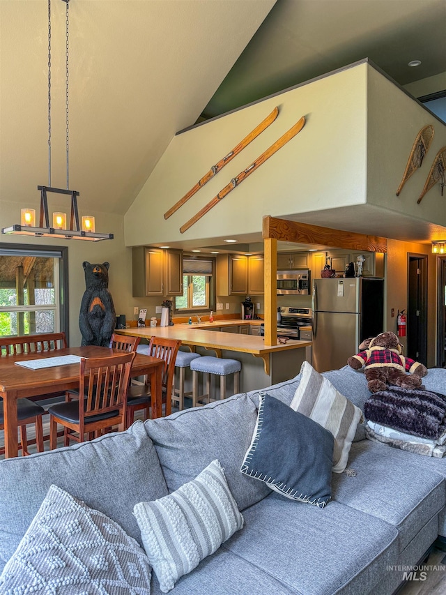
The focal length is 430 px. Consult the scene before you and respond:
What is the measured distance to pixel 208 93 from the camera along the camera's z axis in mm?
4922

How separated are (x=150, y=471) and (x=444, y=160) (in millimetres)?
4985

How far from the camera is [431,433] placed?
247 centimetres

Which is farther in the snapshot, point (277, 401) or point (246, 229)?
point (246, 229)

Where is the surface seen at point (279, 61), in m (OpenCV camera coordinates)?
(0.68, -2.85, 5.18)

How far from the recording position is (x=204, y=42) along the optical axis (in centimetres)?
417

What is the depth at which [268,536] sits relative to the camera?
1692 mm

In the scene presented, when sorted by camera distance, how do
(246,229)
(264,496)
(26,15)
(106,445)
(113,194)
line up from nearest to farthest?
(106,445), (264,496), (26,15), (246,229), (113,194)

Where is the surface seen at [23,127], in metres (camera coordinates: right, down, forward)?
(-1.98, -1.68, 4.25)

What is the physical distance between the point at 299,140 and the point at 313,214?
71 centimetres

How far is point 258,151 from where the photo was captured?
444cm

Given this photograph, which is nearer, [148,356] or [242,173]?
[148,356]

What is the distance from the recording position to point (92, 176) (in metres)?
5.16

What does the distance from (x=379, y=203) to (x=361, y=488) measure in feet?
8.36

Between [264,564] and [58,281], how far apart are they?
184 inches

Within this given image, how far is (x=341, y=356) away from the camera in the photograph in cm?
571

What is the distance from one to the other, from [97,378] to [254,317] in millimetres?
5245

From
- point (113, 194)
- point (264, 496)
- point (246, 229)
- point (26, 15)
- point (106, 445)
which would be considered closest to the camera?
point (106, 445)

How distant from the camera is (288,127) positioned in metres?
4.16

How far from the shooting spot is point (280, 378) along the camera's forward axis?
4539mm

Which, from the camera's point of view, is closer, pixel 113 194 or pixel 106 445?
pixel 106 445

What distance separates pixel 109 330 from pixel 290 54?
12.8 feet

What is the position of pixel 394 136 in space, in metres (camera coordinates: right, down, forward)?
(1.59, -1.49, 3.98)
